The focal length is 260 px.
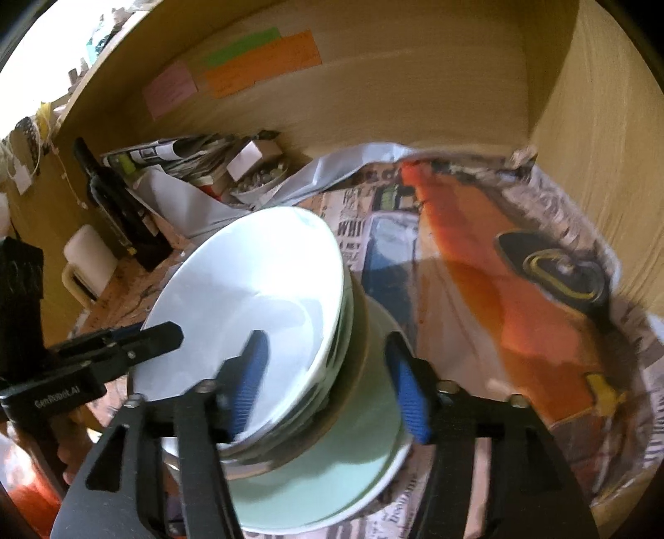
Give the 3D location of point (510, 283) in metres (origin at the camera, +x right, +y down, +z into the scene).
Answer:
(0.163, 0.008, 0.182)

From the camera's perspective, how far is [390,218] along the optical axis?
0.298 metres

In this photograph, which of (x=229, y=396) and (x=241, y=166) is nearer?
(x=229, y=396)

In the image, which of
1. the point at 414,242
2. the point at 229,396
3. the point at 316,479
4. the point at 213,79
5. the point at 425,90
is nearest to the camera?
the point at 229,396

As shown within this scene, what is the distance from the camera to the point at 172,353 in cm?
14.5

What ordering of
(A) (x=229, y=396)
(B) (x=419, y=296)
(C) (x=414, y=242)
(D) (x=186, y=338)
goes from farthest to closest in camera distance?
(C) (x=414, y=242) → (B) (x=419, y=296) → (D) (x=186, y=338) → (A) (x=229, y=396)

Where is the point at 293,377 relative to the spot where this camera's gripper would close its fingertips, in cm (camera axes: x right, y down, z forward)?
(-1.8, 1.9, 0.0)

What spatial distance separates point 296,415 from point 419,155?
40.8 centimetres

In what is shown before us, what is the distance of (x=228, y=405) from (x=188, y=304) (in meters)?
0.121

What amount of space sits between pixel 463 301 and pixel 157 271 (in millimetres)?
435

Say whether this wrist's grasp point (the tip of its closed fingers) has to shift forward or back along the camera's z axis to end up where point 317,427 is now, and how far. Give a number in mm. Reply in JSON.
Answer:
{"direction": "back", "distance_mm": 48}

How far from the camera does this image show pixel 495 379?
0.436 feet

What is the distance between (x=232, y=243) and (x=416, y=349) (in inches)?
5.92

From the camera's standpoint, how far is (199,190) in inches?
14.69

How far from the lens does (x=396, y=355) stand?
99mm

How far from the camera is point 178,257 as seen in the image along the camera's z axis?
0.368 metres

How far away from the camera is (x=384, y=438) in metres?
0.118

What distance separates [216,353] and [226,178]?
337 millimetres

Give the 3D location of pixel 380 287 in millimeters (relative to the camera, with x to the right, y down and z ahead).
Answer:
(50, 12, 229)

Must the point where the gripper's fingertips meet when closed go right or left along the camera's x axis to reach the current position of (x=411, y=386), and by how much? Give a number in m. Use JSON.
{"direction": "right", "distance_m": 0.030}

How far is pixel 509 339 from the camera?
0.147 m

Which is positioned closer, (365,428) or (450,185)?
(365,428)

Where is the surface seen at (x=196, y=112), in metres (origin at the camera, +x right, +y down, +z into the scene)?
(-0.253, -0.318, 0.379)

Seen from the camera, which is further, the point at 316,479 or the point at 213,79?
the point at 213,79

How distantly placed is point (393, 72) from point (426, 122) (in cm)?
9.4

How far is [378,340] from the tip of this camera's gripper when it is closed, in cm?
4.4

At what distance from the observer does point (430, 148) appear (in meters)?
0.353
